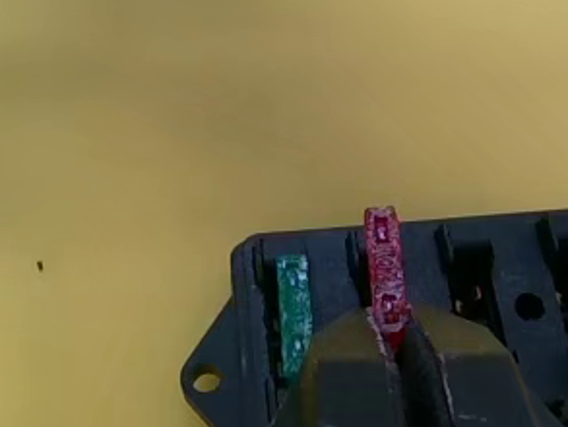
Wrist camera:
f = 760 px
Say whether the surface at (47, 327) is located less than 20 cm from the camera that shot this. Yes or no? Yes.
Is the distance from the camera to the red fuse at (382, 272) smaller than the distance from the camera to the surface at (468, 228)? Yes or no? Yes.
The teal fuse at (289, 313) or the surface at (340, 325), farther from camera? teal fuse at (289, 313)
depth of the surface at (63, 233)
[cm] 15.4
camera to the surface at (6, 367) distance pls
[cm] 14.2
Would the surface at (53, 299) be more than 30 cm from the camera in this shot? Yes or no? No.
